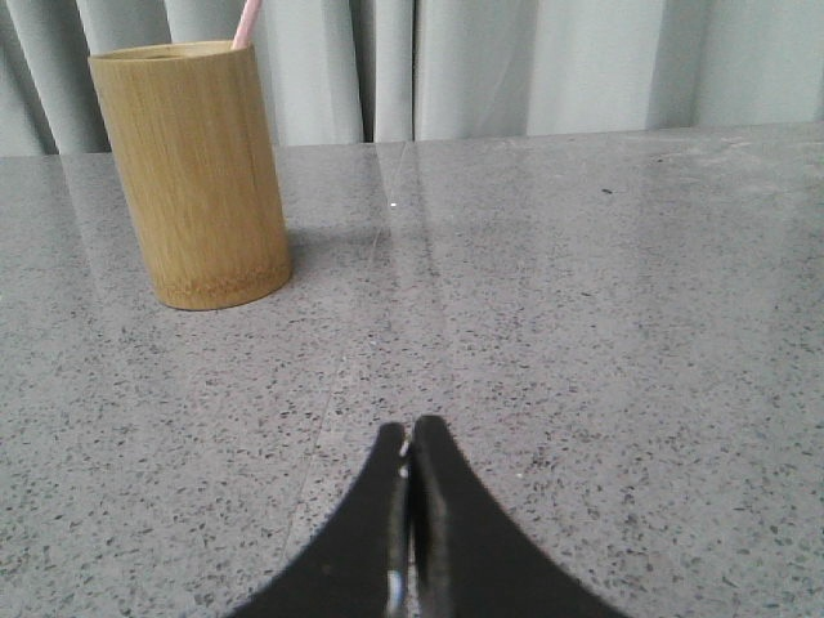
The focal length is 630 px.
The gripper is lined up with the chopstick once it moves 8.4 centimeters left and 8.6 centimeters up.
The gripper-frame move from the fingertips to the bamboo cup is 10.6 centimeters left, 1.7 centimeters up and 20.9 centimeters forward.
